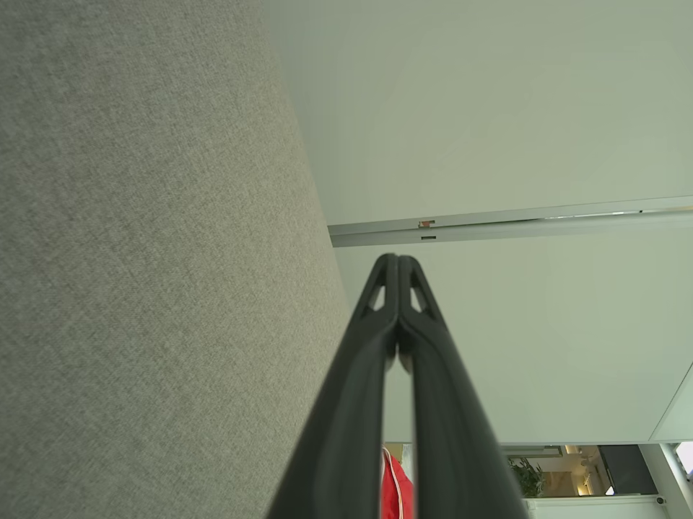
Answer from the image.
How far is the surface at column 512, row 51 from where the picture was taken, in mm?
540 mm

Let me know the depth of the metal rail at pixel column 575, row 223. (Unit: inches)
26.8 in

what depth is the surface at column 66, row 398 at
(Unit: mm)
138 mm

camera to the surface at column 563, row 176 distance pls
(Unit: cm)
62.1 cm

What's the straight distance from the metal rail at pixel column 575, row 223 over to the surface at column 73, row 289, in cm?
79.2 cm

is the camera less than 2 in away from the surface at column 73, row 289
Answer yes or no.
no

